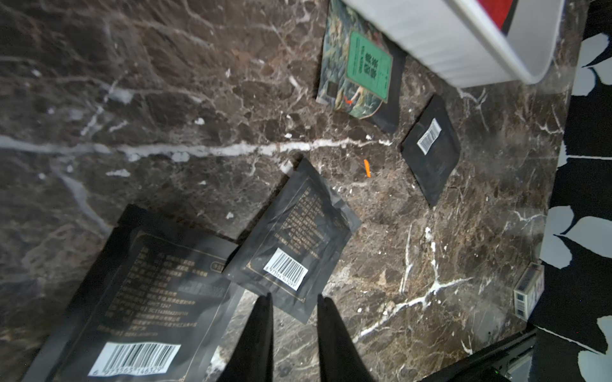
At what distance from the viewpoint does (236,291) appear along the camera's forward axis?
138 millimetres

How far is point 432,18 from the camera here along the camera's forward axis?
0.141m

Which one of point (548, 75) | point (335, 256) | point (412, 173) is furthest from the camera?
point (548, 75)

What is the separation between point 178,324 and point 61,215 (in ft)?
0.248

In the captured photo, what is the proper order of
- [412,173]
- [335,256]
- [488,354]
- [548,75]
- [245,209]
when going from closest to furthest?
[245,209]
[335,256]
[412,173]
[488,354]
[548,75]

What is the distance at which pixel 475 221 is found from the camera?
0.299m

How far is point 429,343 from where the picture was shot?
0.270 meters

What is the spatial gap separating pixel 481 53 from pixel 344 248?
176 mm

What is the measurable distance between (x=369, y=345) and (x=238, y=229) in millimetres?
179

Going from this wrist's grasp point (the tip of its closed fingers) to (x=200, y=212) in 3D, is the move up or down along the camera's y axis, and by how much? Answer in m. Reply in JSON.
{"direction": "up", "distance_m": 0.036}

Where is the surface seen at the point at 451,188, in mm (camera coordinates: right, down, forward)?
(183, 3, 259)

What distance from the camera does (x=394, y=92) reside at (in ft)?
0.614

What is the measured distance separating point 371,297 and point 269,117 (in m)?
0.180

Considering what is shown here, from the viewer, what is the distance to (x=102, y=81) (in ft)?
0.319

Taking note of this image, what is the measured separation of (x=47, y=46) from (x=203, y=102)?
0.198ft

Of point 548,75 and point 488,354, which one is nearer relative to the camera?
point 488,354

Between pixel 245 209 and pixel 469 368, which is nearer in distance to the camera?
pixel 245 209

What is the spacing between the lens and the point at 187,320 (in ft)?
0.400

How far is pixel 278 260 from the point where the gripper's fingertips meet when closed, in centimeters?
5.5

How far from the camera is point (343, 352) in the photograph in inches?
2.56

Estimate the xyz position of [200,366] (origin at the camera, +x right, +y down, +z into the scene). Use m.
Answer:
(-0.061, 0.103, 0.130)

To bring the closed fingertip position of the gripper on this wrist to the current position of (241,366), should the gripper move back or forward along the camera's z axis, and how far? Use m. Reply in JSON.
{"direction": "back", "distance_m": 0.037}

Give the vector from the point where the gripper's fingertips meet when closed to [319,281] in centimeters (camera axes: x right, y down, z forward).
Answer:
(1.5, 2.1, 7.5)

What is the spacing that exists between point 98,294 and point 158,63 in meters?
0.108

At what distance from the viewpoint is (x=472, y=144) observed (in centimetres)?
27.4

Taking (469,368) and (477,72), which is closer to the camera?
(477,72)

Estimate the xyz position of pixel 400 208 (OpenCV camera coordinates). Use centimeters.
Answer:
(10.0, 2.1, 21.4)
